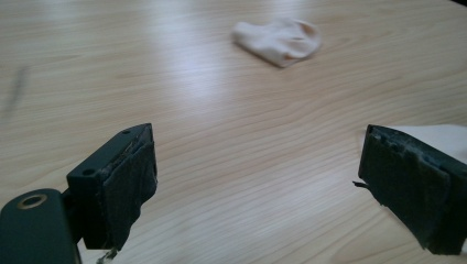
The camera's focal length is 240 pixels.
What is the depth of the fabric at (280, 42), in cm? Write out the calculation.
Real size ≈ 11.3 cm
Edges: (235, 42), (321, 42)
Size in the image = 321 - 235 = 86 px
Distance from the camera = focal length * real size / size in the image = 240 * 11.3 / 86 = 31.5 cm
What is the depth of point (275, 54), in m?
0.27
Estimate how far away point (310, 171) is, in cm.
18.5
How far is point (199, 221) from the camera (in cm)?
15.2
